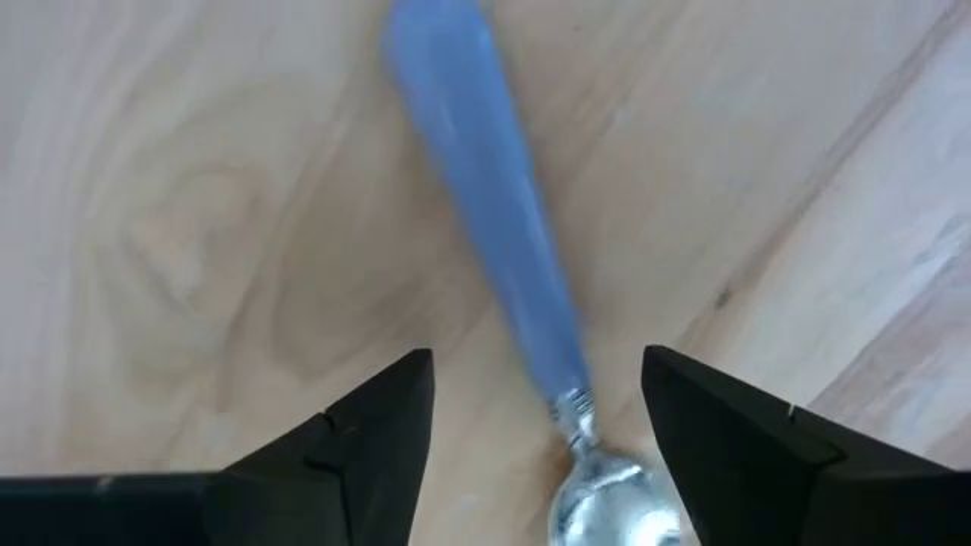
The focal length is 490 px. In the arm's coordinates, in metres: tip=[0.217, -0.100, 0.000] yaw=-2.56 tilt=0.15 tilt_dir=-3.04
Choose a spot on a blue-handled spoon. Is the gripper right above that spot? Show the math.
Blue-handled spoon: at (509, 304)
Going straight down, the gripper lands at: (528, 345)
Error right in the image ≈ -0.004 m
Error up in the image ≈ 0.011 m
Image right, in the arm's axes = (cos(yaw), sin(yaw)) = (cos(-2.56), sin(-2.56)) = (-0.836, -0.549)
Image up, in the arm's axes = (-sin(yaw), cos(yaw)) = (0.549, -0.836)
Move = error right × image right + error up × image up = -0.004 × (-0.836, -0.549) + 0.011 × (0.549, -0.836) = (0.009, -0.007) m
Goal = tip + move = (0.217, -0.100) + (0.009, -0.007) = (0.226, -0.107) m
Length of the move = √(0.009² + (-0.007)²) = 0.011 m
Lined up (within 0.02 m)? 0.011 < 0.02, so yes
